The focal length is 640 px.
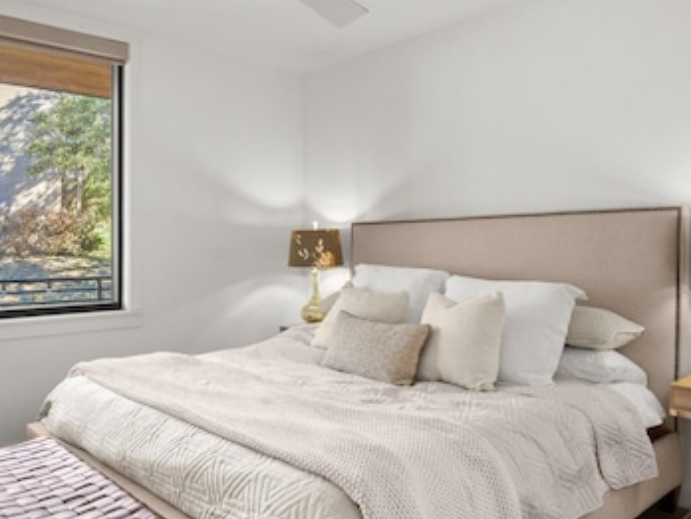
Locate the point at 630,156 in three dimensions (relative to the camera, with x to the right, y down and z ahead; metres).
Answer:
(1.34, -0.50, 3.21)

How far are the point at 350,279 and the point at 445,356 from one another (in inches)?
63.3

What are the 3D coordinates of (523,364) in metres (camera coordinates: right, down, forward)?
(0.72, 0.43, 2.76)

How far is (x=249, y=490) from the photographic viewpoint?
174 centimetres

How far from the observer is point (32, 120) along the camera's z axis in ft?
11.5

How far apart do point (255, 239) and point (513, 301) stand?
6.96 feet

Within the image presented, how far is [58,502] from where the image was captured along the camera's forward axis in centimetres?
193

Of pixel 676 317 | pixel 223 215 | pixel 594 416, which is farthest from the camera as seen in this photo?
pixel 223 215

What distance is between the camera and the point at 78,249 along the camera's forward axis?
3.72 meters

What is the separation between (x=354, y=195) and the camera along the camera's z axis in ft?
14.7

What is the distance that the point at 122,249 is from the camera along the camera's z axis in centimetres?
386

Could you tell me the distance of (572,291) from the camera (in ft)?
9.92

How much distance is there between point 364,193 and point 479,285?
1.40 metres

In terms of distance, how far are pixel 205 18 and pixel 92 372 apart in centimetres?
215

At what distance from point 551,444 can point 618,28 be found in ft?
6.86

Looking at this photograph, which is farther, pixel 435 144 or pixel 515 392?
pixel 435 144

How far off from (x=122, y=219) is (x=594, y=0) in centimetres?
287

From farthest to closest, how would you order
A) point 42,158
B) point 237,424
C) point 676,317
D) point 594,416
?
1. point 42,158
2. point 676,317
3. point 594,416
4. point 237,424

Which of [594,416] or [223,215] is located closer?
[594,416]

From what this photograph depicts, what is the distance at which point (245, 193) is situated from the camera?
4470 mm

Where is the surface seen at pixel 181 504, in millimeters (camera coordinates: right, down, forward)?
(-504, 743, 1929)

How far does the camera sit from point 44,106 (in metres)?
3.55

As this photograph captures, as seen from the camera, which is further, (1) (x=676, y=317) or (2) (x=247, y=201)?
(2) (x=247, y=201)
